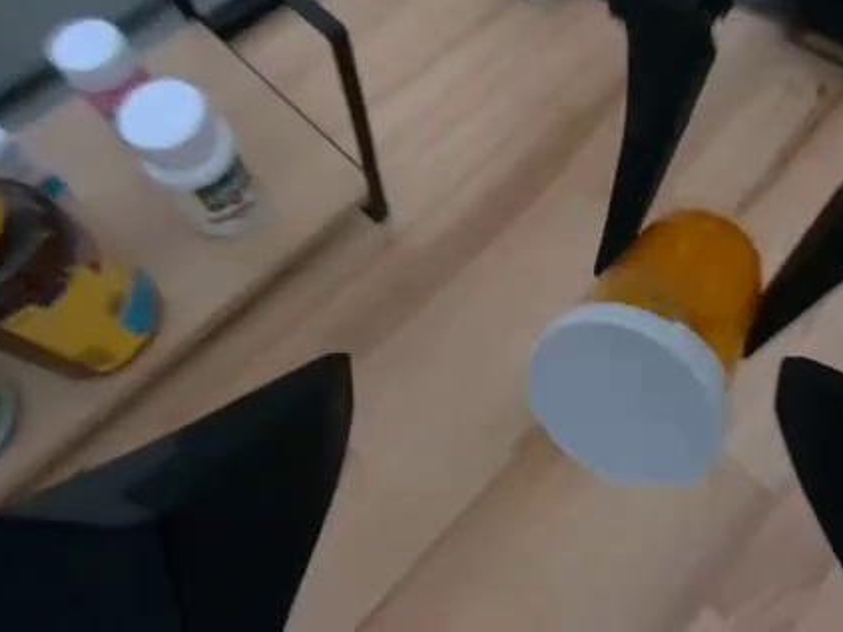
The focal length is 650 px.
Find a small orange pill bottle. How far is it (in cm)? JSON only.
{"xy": [636, 355], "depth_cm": 13.1}
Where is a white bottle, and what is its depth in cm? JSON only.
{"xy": [170, 126], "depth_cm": 32.2}
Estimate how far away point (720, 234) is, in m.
0.170
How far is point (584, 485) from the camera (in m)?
0.398
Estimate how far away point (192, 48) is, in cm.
45.7
